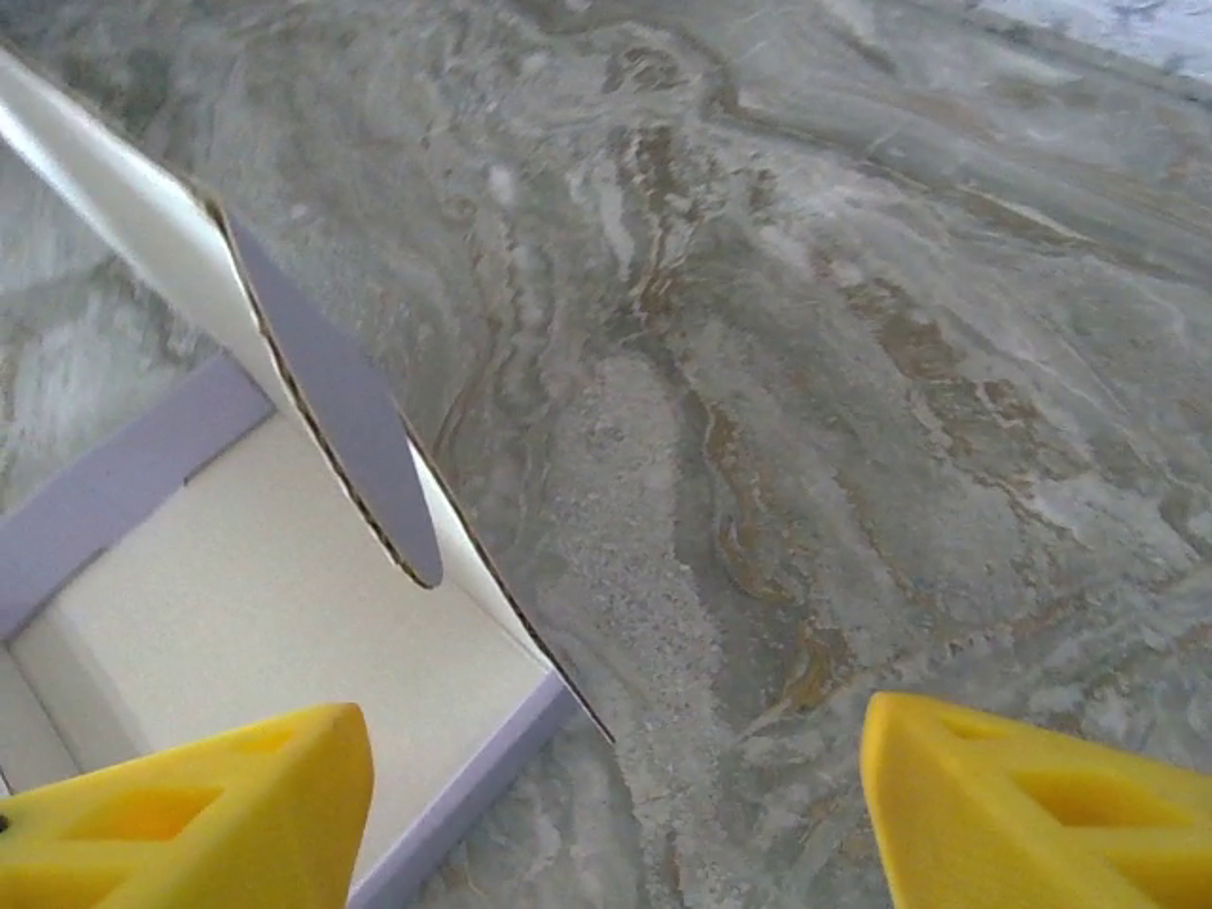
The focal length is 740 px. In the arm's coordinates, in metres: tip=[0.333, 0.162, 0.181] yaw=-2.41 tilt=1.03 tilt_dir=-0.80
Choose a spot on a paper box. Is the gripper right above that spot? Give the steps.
Paper box: at (262, 553)
Going straight down, the gripper lands at: (661, 855)
Error right in the image ~ -0.155 m
Error up in the image ~ 0.111 m
Image right, in the arm's axes = (cos(yaw), sin(yaw)) = (cos(-2.41), sin(-2.41)) = (-0.744, -0.668)
Image up, in the arm's axes = (-sin(yaw), cos(yaw)) = (0.668, -0.744)
Move = error right * image right + error up * image up = -0.155 * (-0.744, -0.668) + 0.111 * (0.668, -0.744) = (0.189, 0.021) m
New position = tip + move = (0.333, 0.162) + (0.189, 0.021) = (0.522, 0.183) m
Distance to move = sqrt(0.189**2 + 0.021**2) = 0.190 m
Lined up (within 0.02 m)? 0.190 >= 0.02, so no
